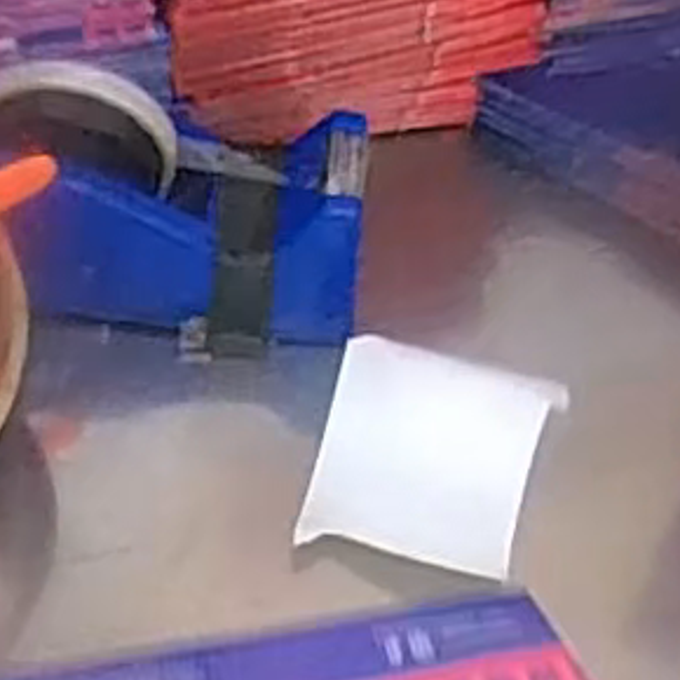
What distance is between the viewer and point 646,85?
64.6 cm

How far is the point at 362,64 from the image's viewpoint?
2.027 feet

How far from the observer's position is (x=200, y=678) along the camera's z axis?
1.128 ft

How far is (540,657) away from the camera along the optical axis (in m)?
0.352

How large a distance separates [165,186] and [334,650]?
0.244 meters

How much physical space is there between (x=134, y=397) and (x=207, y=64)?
5.42 inches

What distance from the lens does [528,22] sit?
2.077 ft

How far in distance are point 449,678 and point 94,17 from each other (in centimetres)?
31.2

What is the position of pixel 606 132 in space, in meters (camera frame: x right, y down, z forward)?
(0.112, -0.087, 0.634)

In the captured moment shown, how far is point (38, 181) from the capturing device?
508mm

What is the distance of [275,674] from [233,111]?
32.1cm

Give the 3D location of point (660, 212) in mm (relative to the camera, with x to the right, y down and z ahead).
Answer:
(133, -52, 626)

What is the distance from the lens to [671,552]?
0.680 m

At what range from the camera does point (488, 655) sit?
0.353 m

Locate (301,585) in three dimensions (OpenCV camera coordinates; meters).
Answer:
(-0.015, 0.094, 0.540)

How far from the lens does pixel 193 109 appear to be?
606mm

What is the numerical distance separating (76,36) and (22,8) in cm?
2.5
